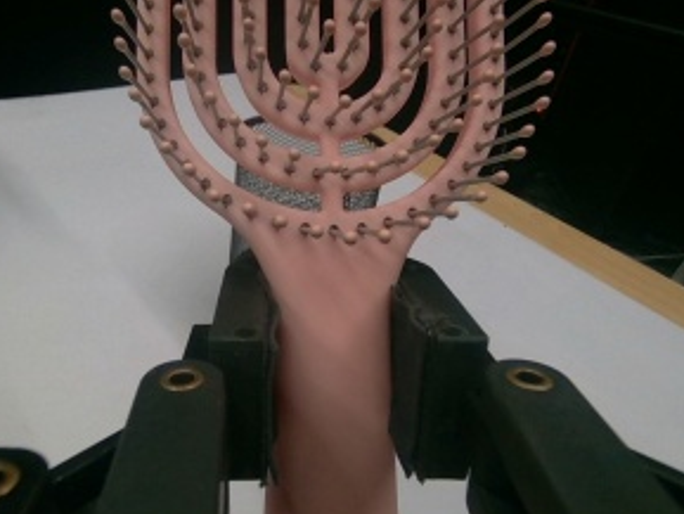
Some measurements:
depth to the spot at (616, 370) ... 32.8 centimeters
camera-to-bristles near (337, 202) distance ... 8.2 centimeters
estimated depth of the spot at (117, 247) ... 32.8 centimeters
shallower of the spot at (493, 410) and the spot at (647, 389) ... The spot at (493, 410)
depth to the spot at (581, 46) ... 180.2 centimeters
the spot at (379, 259) camera distance ... 8.6 centimeters
the spot at (420, 302) z distance from camera ... 8.5 centimeters
distance from the bristles near (337, 202) to the spot at (379, 259) ... 1.2 centimeters
